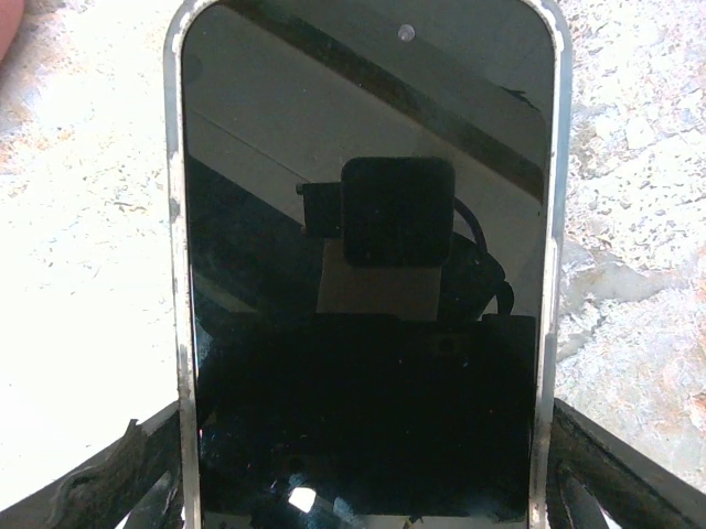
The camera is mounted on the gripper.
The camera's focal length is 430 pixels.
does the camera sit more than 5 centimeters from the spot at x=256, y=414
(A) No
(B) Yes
B
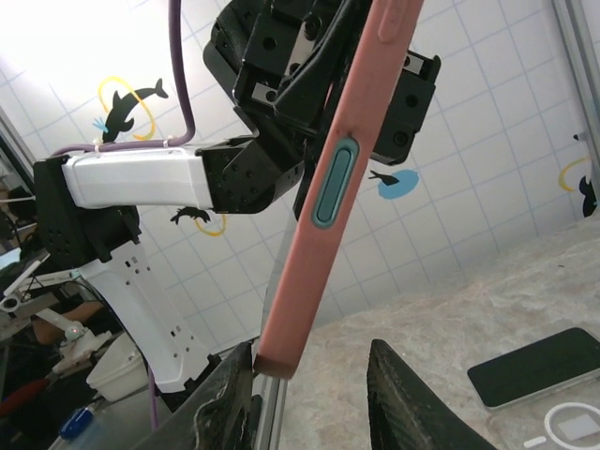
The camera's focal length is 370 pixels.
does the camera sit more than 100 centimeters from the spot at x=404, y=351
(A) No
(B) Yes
A
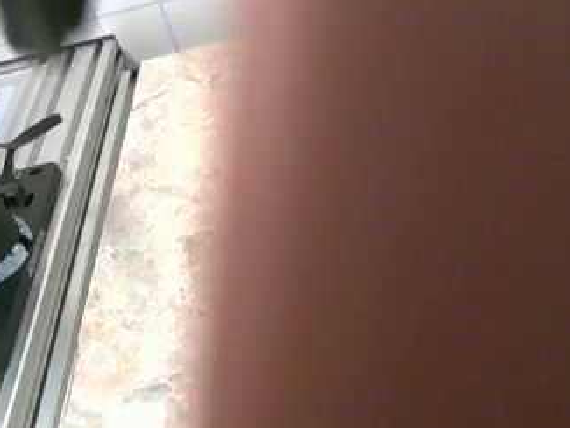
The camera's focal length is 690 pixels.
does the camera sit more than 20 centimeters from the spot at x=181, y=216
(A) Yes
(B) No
A
